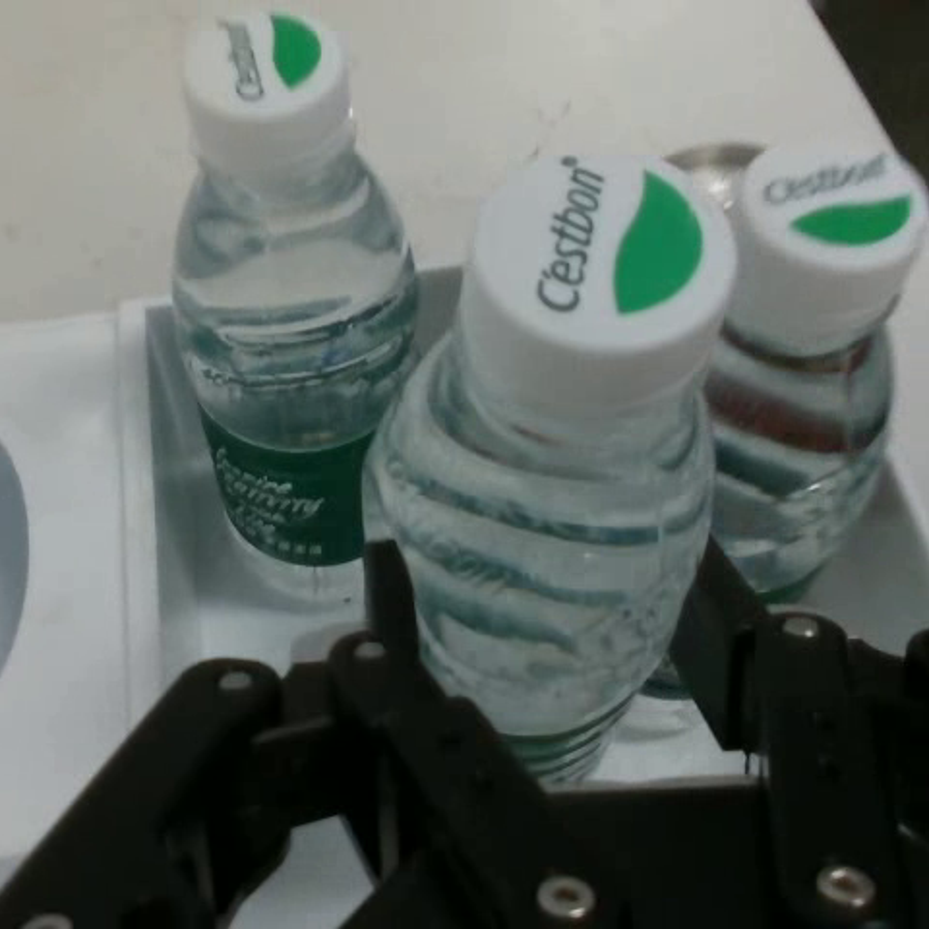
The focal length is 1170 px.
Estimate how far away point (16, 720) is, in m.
0.276
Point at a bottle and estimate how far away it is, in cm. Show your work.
Position in the image: (295, 279)
Endpoints: (175, 301), (415, 313)
Span in pixels = √((415 - 175)² + (313 - 301)²) = 240 px
Real span ≈ 5.5 cm
Distance from the camera = focal length · real span / span in pixels = 1170 · 5.5 / 240 = 26.8 cm
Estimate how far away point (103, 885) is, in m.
0.104
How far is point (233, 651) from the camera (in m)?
0.362
